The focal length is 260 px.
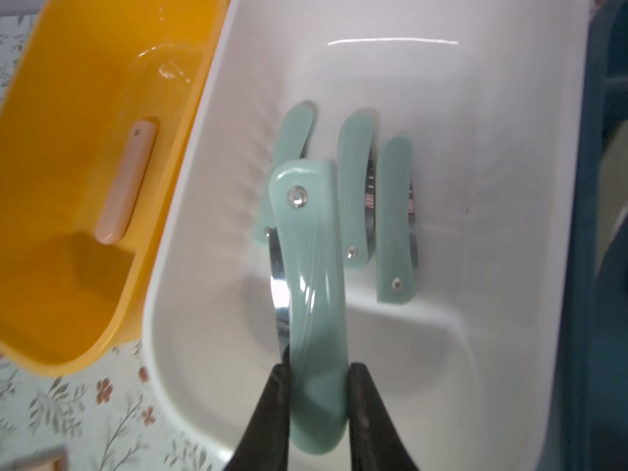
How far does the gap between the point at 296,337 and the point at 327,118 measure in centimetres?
15.1

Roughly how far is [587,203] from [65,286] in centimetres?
33.3

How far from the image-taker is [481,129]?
158 mm

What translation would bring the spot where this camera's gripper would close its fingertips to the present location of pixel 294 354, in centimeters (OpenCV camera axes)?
(-0.9, -1.2, -0.7)

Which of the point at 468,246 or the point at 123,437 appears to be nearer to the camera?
the point at 468,246

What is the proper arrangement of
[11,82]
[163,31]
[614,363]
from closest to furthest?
[614,363]
[11,82]
[163,31]

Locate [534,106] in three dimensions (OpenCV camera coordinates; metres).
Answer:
(0.096, -0.052, 0.112)

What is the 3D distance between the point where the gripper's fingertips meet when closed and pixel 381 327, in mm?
76

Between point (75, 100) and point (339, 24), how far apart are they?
0.221 metres

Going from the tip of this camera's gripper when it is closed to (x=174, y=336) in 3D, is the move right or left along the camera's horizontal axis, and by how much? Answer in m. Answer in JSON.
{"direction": "left", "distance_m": 0.073}

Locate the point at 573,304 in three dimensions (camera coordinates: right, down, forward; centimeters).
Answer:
(8.5, 2.1, 8.5)

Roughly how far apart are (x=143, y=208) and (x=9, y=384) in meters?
0.187

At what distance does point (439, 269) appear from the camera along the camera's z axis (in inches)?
6.18

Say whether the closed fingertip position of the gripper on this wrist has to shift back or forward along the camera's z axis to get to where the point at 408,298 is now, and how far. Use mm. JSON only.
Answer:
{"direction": "forward", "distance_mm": 56}

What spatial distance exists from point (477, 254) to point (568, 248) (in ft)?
0.183

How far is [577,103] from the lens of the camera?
0.305 feet

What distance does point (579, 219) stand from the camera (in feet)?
0.288

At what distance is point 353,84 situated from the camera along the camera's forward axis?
18.8 centimetres

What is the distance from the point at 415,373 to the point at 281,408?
0.107 m

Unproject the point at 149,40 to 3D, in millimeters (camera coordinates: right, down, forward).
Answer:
(-147, -163, 236)

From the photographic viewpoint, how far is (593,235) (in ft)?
0.281

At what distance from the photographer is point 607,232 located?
12.9 centimetres

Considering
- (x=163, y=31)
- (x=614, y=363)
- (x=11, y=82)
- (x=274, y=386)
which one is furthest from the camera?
(x=163, y=31)

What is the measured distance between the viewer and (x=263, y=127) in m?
0.185

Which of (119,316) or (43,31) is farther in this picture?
(43,31)

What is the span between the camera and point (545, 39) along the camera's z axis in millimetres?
111
